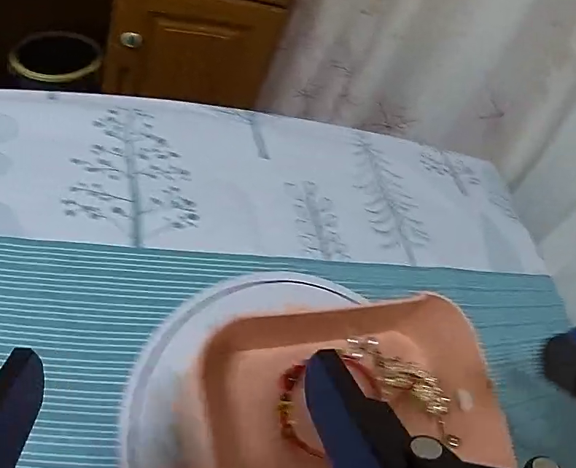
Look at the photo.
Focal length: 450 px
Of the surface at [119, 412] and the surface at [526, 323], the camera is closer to the surface at [119, 412].
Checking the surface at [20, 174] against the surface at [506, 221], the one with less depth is the surface at [20, 174].
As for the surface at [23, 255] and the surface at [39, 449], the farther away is the surface at [23, 255].
